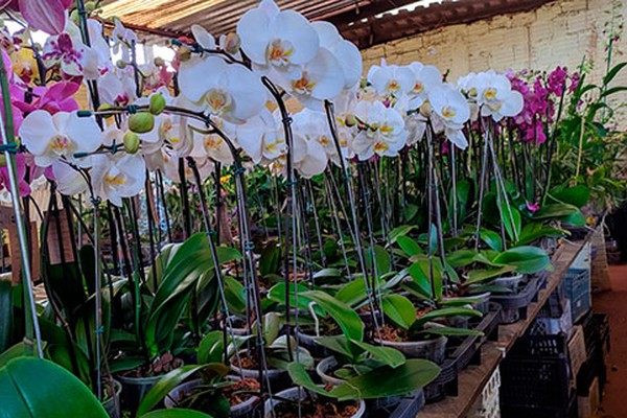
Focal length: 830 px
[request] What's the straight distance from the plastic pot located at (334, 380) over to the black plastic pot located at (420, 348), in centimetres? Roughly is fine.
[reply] 22 cm.
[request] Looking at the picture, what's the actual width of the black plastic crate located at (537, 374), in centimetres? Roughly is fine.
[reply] 30 cm.
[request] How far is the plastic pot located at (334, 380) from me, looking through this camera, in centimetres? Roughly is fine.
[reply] 131 cm.
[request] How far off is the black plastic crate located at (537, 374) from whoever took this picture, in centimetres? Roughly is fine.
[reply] 272 cm.
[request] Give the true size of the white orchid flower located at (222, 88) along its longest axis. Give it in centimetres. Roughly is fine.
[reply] 11 cm.
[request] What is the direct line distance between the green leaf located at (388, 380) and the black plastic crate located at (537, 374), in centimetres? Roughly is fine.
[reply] 161 cm.
